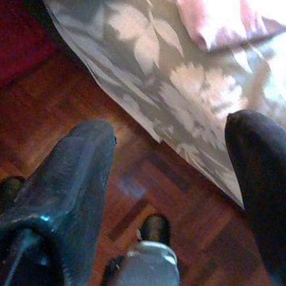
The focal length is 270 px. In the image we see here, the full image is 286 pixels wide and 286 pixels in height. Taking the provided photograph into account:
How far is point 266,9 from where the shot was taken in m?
0.231

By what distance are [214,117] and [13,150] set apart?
55.8 centimetres

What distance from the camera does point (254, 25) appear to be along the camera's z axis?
235mm

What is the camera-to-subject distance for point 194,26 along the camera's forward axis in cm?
23.3

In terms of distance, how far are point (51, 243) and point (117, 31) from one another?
271mm

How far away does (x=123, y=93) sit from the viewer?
43.1cm

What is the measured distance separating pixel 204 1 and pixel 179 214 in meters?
0.518

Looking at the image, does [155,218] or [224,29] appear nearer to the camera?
[224,29]

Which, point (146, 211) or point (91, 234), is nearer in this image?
point (91, 234)

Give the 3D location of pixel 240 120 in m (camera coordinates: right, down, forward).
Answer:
(0.032, -0.007, 0.088)

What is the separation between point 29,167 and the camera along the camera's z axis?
67.9cm

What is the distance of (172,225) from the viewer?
652mm

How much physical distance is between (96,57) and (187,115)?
153 millimetres

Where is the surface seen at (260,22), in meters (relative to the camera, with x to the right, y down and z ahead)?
(0.105, -0.108, 0.235)

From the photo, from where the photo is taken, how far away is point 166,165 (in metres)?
0.660

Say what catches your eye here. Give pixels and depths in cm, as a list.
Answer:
- floral bed sheet (172, 87): 29.8 cm

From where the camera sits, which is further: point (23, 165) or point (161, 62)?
point (23, 165)

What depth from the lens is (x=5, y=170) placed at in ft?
2.240
